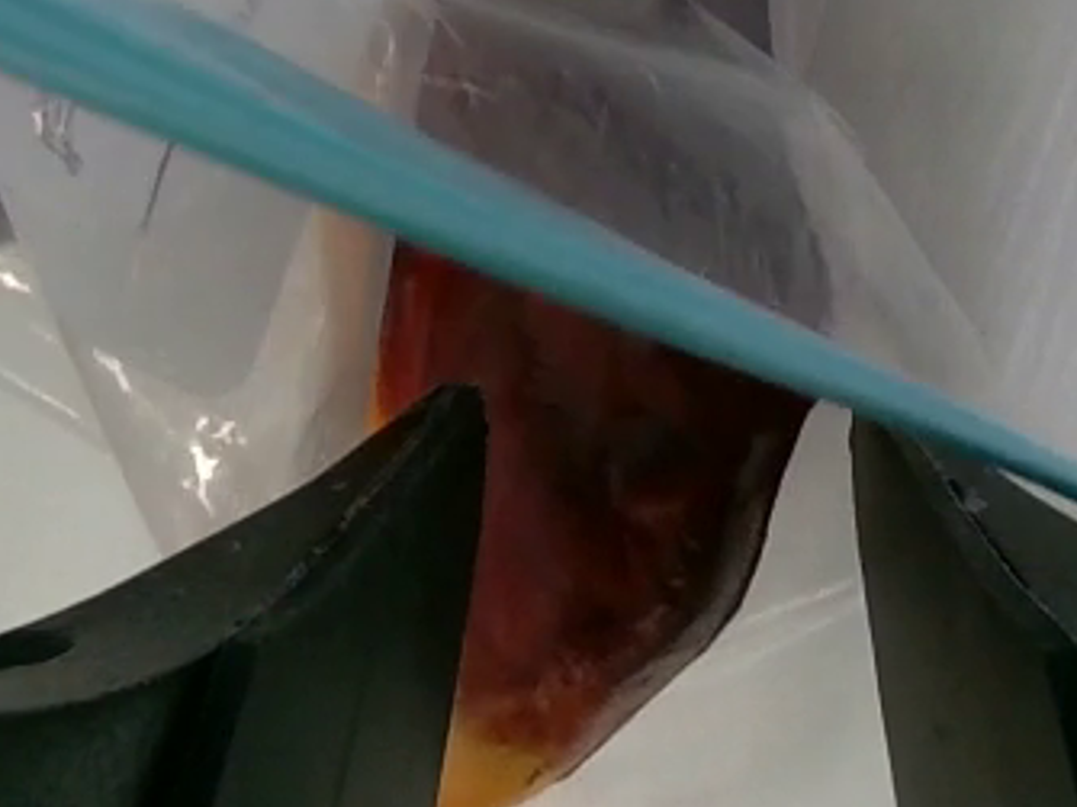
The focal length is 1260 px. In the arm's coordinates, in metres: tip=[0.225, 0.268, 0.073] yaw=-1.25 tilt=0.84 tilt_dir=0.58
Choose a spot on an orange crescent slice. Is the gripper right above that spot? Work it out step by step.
Orange crescent slice: pixel (570, 551)
Going straight down, the gripper lands at: (683, 398)
Gap right in the image: about -0.014 m
Gap up in the image: about -0.020 m
Image right, in the arm's axes = (cos(yaw), sin(yaw)) = (cos(-1.25), sin(-1.25)) = (0.315, -0.949)
Image up, in the arm's axes = (-sin(yaw), cos(yaw)) = (0.949, 0.315)
Move = gap right * image right + gap up * image up = -0.014 * (0.315, -0.949) + (-0.020) * (0.949, 0.315) = (-0.023, 0.007) m
New position = tip + move = (0.225, 0.268) + (-0.023, 0.007) = (0.202, 0.275) m
Length of the move = sqrt((-0.023)^2 + 0.007^2) = 0.024 m
Lined up (within 0.02 m)? 0.024 >= 0.02, so no
